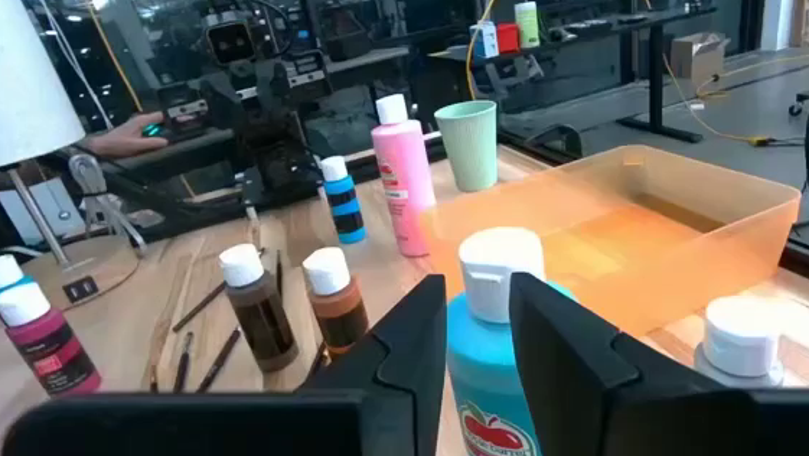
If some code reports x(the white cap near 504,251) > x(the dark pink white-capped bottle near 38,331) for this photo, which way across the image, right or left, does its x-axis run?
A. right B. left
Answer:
A
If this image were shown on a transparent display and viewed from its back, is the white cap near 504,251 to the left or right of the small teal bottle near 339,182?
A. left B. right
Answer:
A
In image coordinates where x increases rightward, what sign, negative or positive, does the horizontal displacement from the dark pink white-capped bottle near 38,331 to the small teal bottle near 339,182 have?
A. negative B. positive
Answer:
B
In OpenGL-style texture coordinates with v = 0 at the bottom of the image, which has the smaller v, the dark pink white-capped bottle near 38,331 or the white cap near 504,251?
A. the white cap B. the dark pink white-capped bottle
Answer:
B
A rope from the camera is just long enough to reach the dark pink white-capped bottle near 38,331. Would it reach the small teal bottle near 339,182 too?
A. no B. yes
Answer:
A
